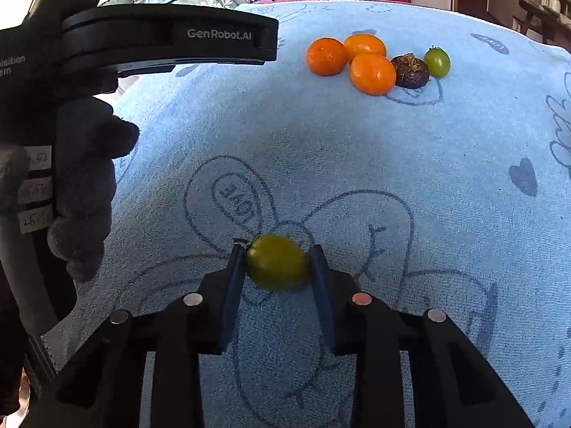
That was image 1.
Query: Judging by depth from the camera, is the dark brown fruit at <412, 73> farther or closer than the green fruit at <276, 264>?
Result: farther
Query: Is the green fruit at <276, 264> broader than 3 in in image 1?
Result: No.
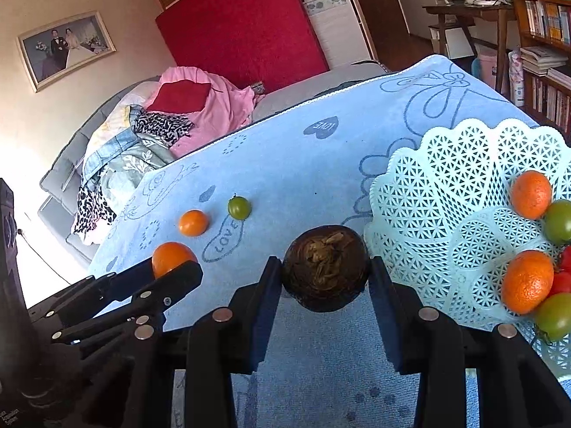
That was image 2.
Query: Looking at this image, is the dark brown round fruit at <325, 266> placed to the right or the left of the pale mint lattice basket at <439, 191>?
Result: left
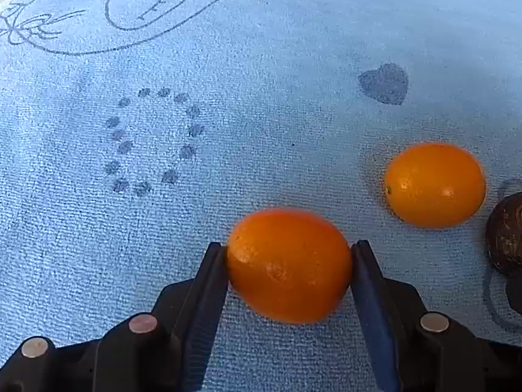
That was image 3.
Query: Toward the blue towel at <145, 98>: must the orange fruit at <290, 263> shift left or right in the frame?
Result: left
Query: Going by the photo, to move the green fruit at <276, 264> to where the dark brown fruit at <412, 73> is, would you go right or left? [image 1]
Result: right
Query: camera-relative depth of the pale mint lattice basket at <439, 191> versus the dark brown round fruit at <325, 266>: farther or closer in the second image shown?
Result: farther
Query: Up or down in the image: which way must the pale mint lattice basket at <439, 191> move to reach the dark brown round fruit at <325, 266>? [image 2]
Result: down
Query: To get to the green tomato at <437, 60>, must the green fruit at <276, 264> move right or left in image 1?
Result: right
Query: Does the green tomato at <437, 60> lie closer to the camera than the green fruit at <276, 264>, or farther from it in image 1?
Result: farther
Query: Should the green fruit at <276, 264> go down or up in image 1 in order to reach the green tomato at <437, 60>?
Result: up
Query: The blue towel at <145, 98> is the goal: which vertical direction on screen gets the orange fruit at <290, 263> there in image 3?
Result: up
